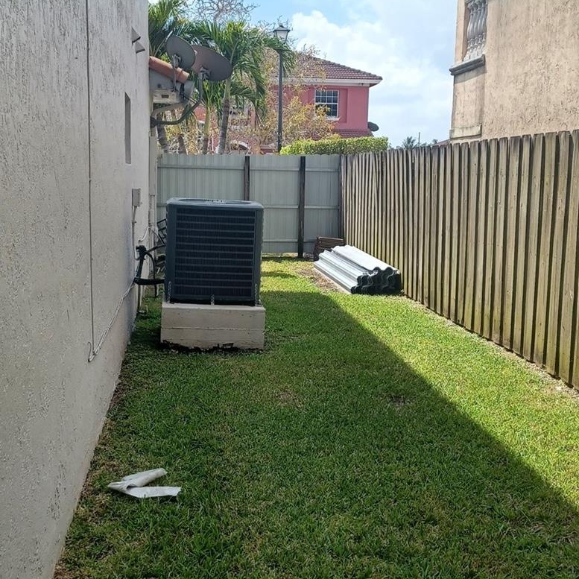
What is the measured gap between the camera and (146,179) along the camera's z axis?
1022cm

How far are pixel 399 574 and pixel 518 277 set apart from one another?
4.33m

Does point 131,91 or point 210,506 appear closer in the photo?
point 210,506

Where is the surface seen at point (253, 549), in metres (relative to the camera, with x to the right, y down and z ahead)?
(-0.16, 1.13, 3.11)

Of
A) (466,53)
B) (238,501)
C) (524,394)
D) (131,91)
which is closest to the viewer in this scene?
(238,501)

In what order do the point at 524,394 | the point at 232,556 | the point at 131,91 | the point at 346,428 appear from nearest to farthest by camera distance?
the point at 232,556, the point at 346,428, the point at 524,394, the point at 131,91

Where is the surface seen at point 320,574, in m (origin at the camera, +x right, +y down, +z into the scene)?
(0.13, 1.16, 2.93)

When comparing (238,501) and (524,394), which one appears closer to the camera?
(238,501)

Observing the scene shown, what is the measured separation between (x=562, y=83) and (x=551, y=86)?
27cm

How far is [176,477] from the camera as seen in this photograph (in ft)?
12.7

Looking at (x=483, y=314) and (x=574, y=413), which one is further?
(x=483, y=314)

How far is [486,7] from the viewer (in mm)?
12506

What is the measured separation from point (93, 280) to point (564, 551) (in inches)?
112

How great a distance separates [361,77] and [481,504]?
32.9 meters

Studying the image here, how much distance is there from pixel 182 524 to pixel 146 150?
7.22 m

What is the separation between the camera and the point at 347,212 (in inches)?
564

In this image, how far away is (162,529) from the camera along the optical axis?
3.27 meters

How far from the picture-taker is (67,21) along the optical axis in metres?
3.31

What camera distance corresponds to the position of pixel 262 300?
9594mm

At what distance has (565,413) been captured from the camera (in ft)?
16.7

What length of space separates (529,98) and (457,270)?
12.2ft

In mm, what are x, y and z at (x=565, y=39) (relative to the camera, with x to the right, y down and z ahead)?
(3586, -3253, 9664)

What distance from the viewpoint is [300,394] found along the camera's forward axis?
5412mm
